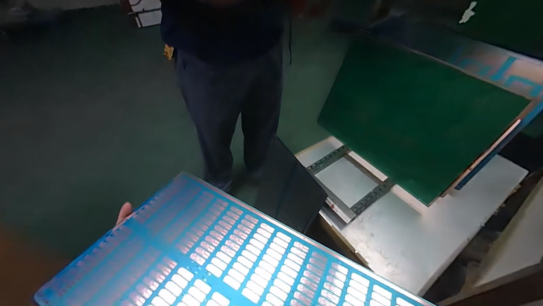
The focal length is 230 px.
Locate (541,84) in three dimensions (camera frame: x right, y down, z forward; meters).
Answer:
(0.606, -0.154, 0.524)

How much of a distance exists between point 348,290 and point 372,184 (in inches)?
16.37

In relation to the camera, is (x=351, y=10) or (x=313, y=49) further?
(x=351, y=10)

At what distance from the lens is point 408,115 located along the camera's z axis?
62.7 centimetres

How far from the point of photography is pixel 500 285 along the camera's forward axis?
0.319m

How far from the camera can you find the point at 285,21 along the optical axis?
69.2 cm

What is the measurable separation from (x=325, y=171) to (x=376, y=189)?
149 mm

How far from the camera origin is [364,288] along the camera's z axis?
0.320 meters

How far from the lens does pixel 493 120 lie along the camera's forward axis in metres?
0.476

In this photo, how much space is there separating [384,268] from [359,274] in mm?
249

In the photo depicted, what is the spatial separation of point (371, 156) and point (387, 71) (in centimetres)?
24.6

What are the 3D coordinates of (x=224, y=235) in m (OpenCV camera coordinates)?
(-0.075, 0.130, 0.370)

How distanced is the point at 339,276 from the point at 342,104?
21.68 inches

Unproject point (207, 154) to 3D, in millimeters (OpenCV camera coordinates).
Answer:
(-243, 5, 891)

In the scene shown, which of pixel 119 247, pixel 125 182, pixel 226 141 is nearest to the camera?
pixel 119 247

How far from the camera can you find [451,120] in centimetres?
54.7

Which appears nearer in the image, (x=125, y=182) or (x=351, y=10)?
(x=125, y=182)

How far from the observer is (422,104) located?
0.597 m

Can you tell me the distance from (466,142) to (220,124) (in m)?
0.685

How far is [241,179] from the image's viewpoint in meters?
1.173

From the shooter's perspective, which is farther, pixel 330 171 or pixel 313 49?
pixel 313 49

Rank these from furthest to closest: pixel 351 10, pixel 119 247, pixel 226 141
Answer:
pixel 351 10 > pixel 226 141 > pixel 119 247

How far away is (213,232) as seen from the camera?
0.375 m
